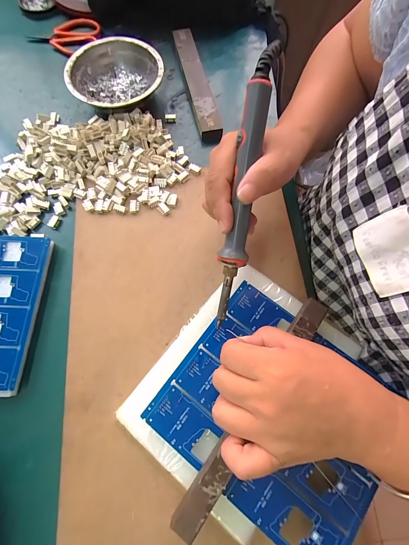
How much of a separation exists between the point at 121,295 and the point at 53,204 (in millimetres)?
150

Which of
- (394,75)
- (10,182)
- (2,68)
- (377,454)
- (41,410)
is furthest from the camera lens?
(2,68)

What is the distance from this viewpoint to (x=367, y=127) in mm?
199

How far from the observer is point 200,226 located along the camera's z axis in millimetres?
312

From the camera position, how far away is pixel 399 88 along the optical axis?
175 mm

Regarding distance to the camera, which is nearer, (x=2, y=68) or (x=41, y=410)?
(x=41, y=410)

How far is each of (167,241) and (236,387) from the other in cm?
18.6

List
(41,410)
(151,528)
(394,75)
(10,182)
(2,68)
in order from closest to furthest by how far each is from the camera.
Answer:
(394,75) → (151,528) → (41,410) → (10,182) → (2,68)

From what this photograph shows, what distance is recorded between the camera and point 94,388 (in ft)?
0.826

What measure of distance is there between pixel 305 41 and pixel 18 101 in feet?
2.258

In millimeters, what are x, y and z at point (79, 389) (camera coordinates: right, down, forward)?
(-125, 118, 250)

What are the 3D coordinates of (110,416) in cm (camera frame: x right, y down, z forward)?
(-9.2, 14.1, 24.5)

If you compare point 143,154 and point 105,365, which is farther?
point 143,154

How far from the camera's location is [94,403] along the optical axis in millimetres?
248

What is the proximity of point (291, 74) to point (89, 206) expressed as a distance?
2.332 feet

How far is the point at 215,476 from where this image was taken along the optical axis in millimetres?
199

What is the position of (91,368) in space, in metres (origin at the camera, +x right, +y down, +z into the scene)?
(-0.116, 0.098, 0.256)

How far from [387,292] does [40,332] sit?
326 mm

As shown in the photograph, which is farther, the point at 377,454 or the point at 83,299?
the point at 83,299

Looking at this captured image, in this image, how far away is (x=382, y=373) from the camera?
256 mm

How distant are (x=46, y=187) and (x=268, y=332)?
0.320 m

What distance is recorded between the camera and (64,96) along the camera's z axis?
362 millimetres

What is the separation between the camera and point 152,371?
0.245 metres
